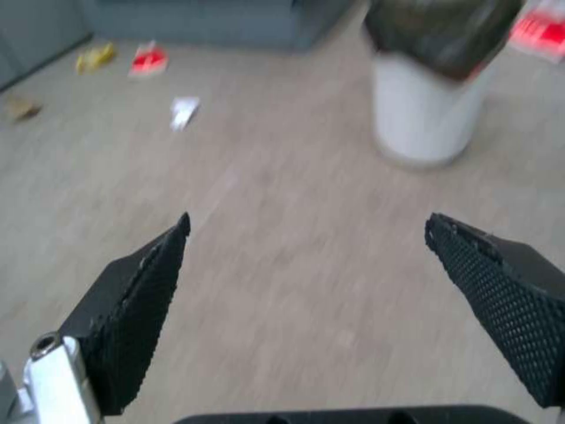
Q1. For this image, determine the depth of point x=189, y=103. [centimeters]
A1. About 99.7cm.

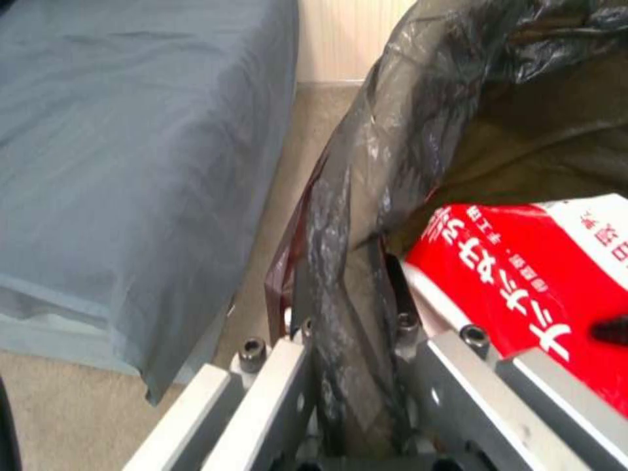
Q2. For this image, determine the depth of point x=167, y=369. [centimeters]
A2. About 37.7cm.

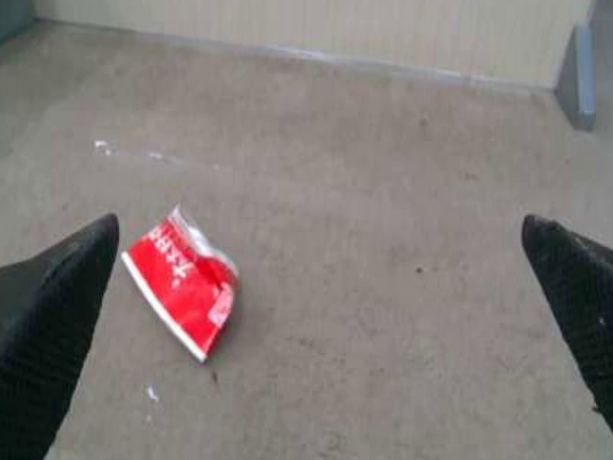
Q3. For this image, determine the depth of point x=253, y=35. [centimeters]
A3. About 112.1cm.

